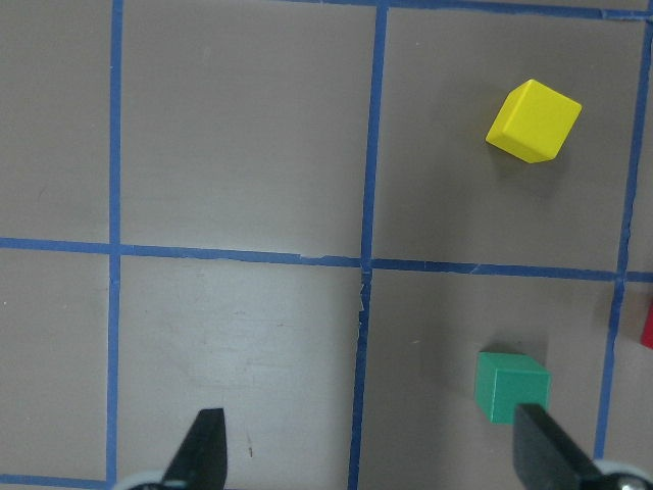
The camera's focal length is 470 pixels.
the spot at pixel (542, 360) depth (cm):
46
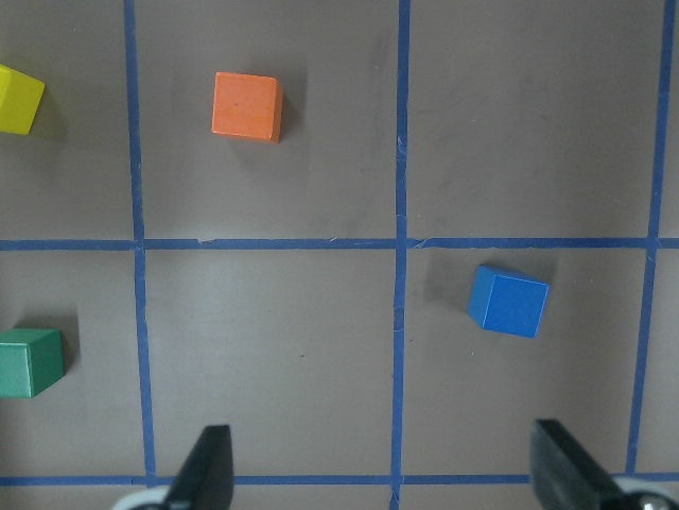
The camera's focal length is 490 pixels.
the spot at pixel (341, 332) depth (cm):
47
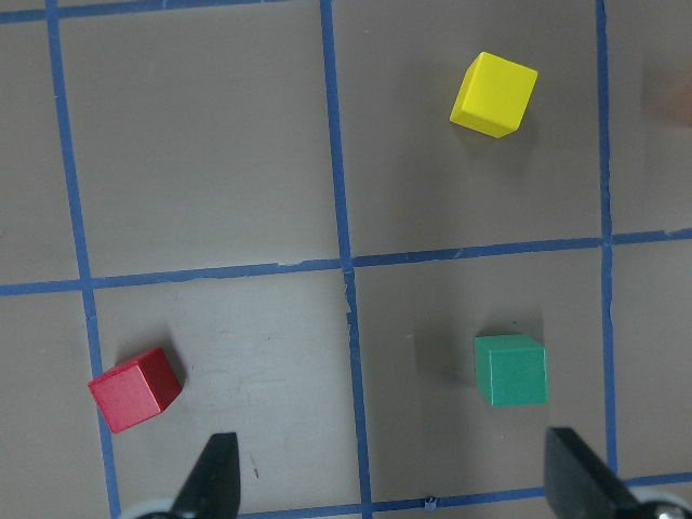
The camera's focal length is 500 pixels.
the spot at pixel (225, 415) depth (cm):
47
